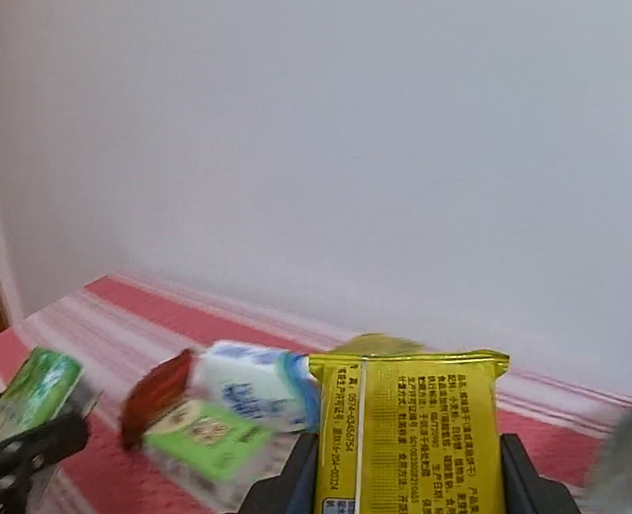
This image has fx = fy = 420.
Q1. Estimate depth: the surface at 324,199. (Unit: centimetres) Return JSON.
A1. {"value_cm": 36.9}

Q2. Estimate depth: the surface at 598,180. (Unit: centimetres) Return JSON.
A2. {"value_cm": 24.2}

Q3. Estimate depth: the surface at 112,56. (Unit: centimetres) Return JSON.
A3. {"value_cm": 49.7}

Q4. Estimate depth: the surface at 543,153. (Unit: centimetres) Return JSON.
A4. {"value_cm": 26.0}

